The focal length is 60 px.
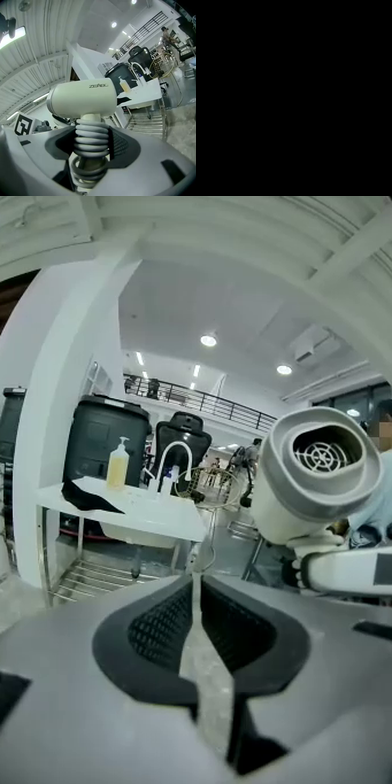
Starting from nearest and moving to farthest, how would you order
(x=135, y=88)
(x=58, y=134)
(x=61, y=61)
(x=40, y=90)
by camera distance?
(x=58, y=134), (x=135, y=88), (x=61, y=61), (x=40, y=90)

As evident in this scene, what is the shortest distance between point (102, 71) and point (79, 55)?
149.9 centimetres

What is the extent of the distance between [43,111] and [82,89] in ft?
15.680

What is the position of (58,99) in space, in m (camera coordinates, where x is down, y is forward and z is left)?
(0.003, 0.092, 0.074)

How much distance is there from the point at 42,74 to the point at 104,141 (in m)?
2.906

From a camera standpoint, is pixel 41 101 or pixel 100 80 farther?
pixel 41 101

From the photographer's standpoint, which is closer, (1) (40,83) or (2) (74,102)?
(2) (74,102)

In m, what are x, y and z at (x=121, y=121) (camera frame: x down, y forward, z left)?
(0.544, 1.282, -0.563)

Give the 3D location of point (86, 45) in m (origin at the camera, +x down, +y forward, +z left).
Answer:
(-3.775, 3.253, 0.749)

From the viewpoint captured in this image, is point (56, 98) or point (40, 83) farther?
point (40, 83)

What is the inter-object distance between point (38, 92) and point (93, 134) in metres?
3.553

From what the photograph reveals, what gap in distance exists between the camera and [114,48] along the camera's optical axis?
4688 millimetres

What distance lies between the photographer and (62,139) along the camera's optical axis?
57 millimetres

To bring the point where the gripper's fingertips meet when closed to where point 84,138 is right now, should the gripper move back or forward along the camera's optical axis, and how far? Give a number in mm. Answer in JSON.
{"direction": "back", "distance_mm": 30}

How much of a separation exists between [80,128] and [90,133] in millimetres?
19

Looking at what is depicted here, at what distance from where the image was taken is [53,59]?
4.301 ft

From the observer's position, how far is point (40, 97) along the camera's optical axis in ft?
7.564

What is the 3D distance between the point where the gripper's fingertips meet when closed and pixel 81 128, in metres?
0.024

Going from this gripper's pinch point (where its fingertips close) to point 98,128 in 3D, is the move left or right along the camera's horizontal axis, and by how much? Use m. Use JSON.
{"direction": "right", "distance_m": 0.020}

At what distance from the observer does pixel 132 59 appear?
1.083 meters

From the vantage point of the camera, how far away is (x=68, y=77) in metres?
2.736

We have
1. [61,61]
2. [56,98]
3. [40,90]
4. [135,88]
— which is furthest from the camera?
[40,90]

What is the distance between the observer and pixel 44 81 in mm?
2009

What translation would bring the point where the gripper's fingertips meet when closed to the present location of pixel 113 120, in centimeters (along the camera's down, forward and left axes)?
(55.1, 139.2, -44.4)

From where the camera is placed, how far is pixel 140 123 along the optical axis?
89.6 centimetres

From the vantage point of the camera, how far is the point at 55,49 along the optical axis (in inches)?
46.23

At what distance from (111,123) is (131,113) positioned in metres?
0.624
